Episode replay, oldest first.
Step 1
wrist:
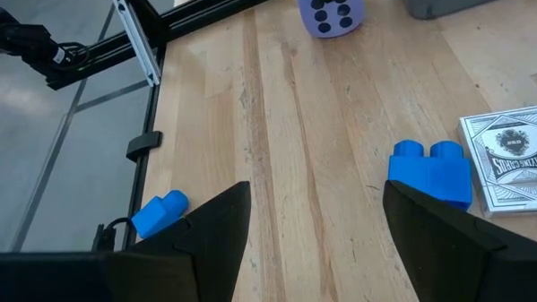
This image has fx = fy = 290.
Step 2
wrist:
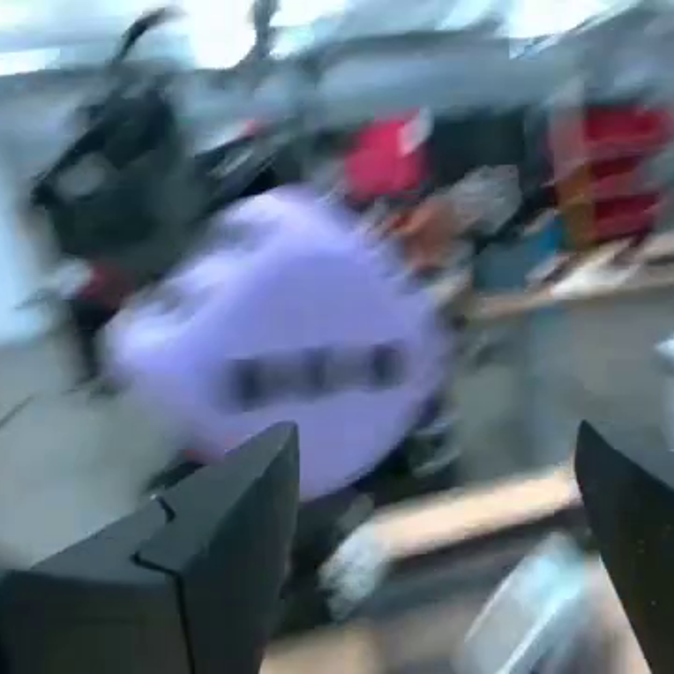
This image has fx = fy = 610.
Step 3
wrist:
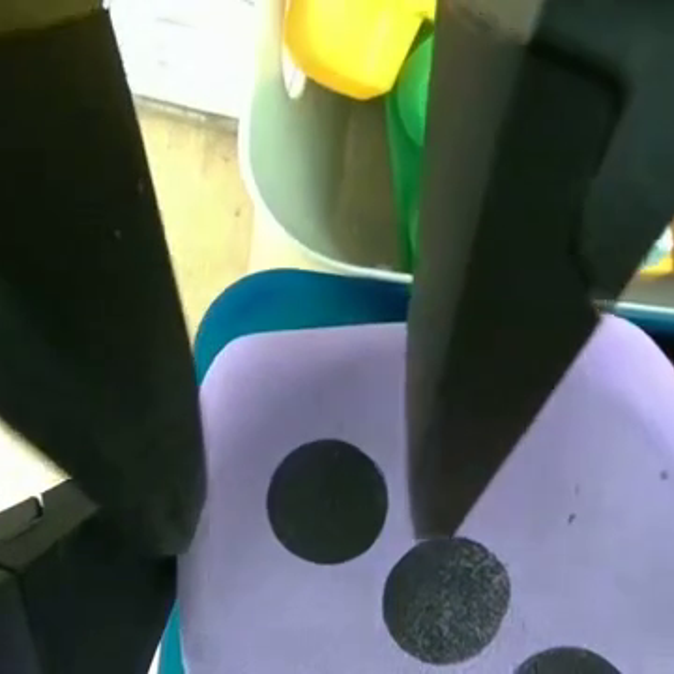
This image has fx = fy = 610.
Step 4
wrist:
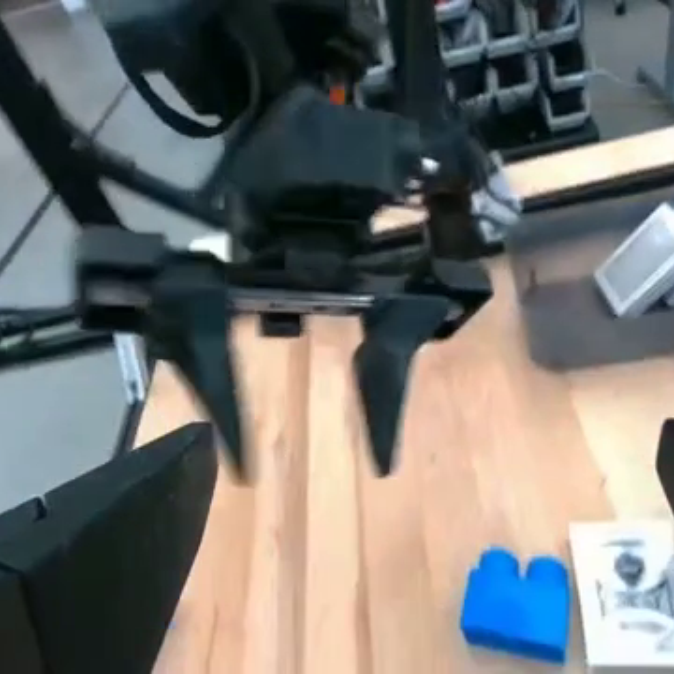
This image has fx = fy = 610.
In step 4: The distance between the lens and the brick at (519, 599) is 0.38 m.
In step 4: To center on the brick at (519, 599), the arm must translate right.
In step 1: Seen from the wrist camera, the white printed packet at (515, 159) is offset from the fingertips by 0.18 m right.
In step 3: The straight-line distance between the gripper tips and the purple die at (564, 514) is 0.03 m.
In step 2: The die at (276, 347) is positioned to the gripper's left.
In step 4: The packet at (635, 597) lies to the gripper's right.
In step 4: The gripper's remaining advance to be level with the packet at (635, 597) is 0.20 m.
